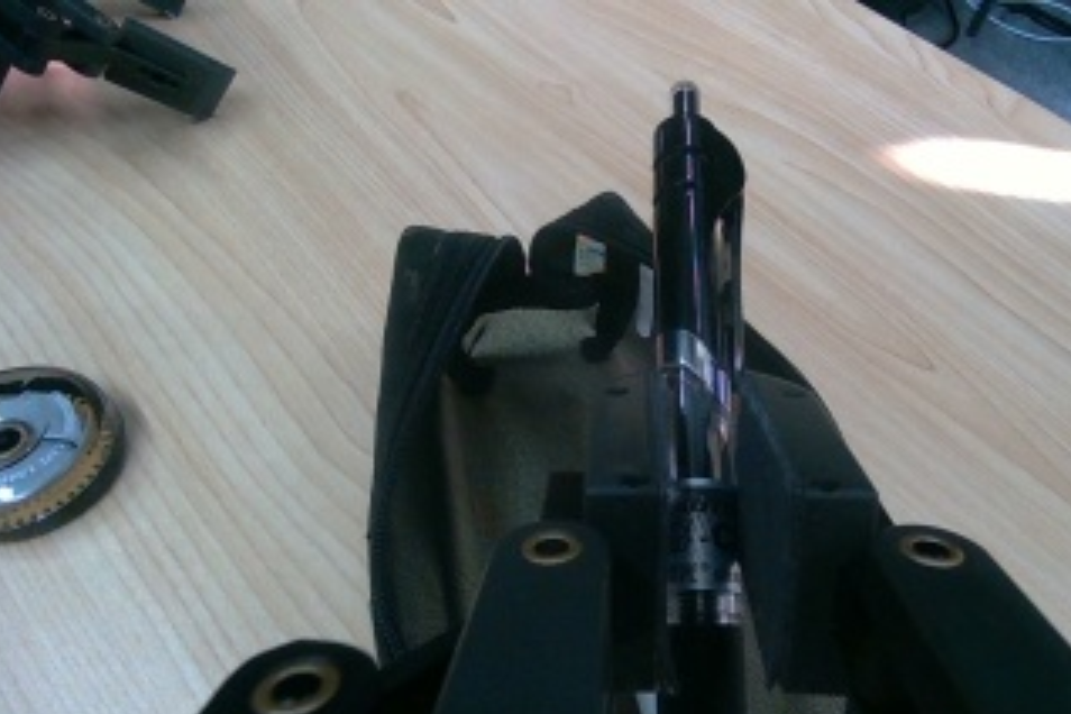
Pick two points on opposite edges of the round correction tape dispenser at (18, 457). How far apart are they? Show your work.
Real span ≈ 4.7 cm
Edges: (18, 368), (18, 537)
Apparent span = 537 - 368 = 169 px
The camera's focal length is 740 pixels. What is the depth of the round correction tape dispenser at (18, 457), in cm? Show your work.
Distance from the camera = focal length · real span / apparent span = 740 · 4.7 / 169 = 20.6 cm
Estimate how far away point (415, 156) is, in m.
0.294
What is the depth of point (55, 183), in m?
0.267
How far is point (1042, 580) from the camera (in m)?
0.214
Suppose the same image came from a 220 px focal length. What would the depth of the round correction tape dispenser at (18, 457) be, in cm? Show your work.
Distance from the camera = focal length · real span / apparent span = 220 · 4.7 / 169 = 6.1 cm
